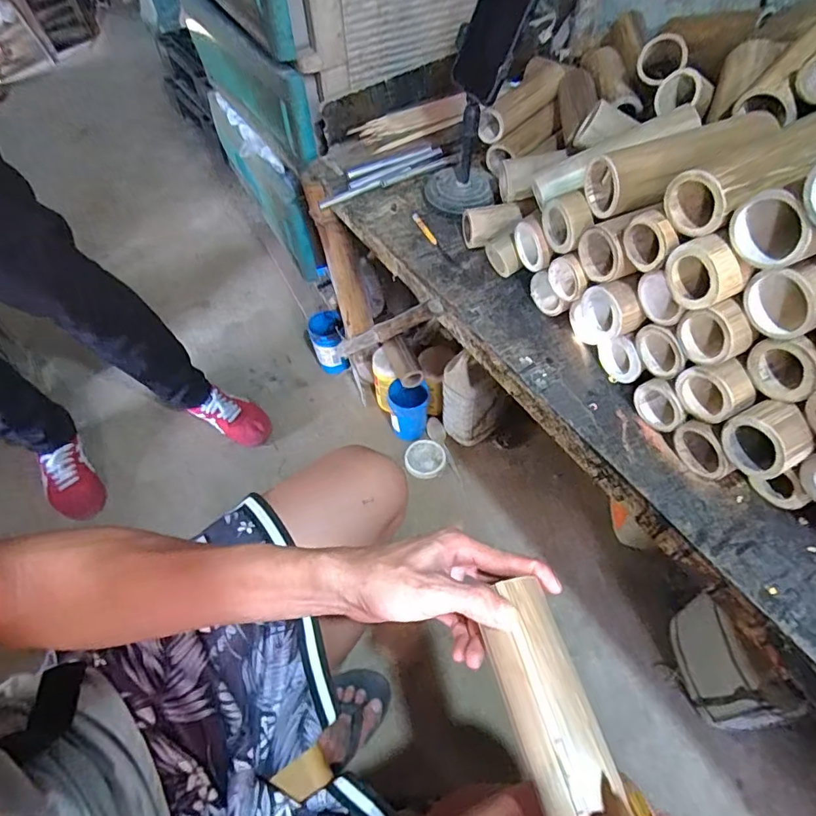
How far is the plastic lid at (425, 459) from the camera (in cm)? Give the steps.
Edges: (403, 459), (447, 459)
Real size ≈ 9.6 cm
Size in pixels = 447 - 403 = 44 px
Focal length ≈ 510 px
Distance = focal length × real size / size in pixels = 510 × 9.6 / 44 = 111.3 cm
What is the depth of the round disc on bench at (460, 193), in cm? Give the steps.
Edges: (423, 191), (494, 191)
Real size ≈ 10.5 cm
Size in pixels = 494 - 423 = 71 px
Distance = focal length × real size / size in pixels = 510 × 10.5 / 71 = 75.4 cm
